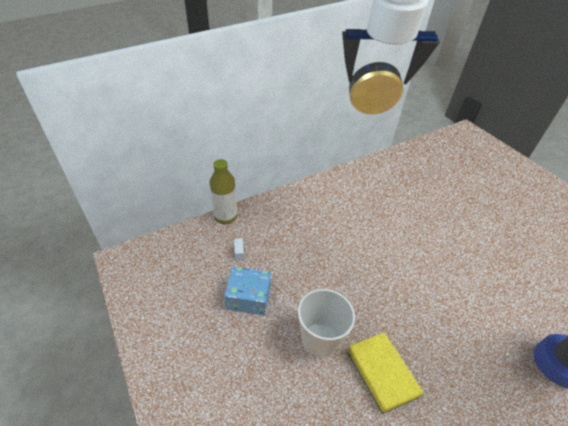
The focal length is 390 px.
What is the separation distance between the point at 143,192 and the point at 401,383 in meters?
0.826

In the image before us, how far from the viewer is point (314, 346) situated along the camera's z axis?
656 mm

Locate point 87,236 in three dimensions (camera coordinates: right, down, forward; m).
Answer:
(-0.996, 0.118, 1.878)

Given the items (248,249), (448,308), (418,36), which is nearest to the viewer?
(418,36)

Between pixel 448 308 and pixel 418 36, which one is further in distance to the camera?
pixel 448 308

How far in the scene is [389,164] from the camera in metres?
1.066

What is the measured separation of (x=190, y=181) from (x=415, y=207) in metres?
0.639

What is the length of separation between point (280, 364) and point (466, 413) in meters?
0.301

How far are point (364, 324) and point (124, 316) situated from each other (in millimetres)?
456

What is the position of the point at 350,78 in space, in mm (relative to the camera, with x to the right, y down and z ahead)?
(107, -221, 647)

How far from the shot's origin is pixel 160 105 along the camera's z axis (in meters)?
0.952

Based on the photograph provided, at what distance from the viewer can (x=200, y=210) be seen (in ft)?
4.170

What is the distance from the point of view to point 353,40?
0.588 meters

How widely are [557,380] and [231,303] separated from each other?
555 millimetres

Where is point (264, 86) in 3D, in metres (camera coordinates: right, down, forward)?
(-0.055, -0.352, 1.080)

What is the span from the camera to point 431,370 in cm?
68.7

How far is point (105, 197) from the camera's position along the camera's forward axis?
41.15 inches

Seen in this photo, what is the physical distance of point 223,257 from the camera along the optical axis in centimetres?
82.9

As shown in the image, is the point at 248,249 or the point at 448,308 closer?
the point at 448,308

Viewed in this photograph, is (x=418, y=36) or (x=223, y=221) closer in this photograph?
(x=418, y=36)

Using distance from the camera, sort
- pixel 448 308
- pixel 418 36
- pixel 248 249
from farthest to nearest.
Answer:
pixel 248 249 > pixel 448 308 > pixel 418 36

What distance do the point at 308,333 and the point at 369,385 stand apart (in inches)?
5.30

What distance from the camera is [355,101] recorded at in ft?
2.188
